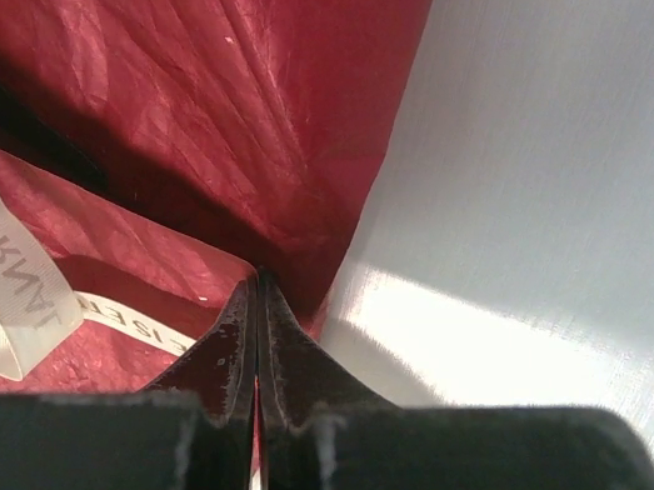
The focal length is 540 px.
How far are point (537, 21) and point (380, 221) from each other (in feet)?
0.194

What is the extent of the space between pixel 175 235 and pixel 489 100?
3.40 inches

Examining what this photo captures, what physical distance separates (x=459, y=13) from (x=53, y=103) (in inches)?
4.47

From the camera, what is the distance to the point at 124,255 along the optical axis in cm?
15.9

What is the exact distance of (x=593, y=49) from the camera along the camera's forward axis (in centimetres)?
11.3

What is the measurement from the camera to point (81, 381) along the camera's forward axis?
206mm

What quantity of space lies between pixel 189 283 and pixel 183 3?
0.077m

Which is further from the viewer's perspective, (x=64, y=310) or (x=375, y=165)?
(x=64, y=310)

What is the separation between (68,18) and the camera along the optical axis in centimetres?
13.6

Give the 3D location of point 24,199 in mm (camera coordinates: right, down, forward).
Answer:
(-94, -14, 158)

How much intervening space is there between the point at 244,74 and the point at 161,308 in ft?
0.259

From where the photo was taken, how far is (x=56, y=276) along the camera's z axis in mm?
169

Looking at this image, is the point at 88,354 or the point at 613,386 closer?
the point at 613,386

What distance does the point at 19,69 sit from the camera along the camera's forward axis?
0.147m

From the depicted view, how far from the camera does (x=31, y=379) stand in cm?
21.3

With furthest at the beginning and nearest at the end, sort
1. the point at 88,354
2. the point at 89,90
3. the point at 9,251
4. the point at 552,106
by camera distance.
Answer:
the point at 88,354 > the point at 9,251 > the point at 89,90 > the point at 552,106

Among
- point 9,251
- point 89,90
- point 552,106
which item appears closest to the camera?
point 552,106

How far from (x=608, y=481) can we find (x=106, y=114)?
0.146 m

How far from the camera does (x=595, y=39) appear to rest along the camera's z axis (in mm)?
112

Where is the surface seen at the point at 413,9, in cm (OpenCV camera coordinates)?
(1.8, -5.1, 11.8)

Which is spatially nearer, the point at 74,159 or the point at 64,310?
the point at 74,159

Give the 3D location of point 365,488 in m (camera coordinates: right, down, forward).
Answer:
(0.002, 0.013, 0.031)

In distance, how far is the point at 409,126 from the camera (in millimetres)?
135
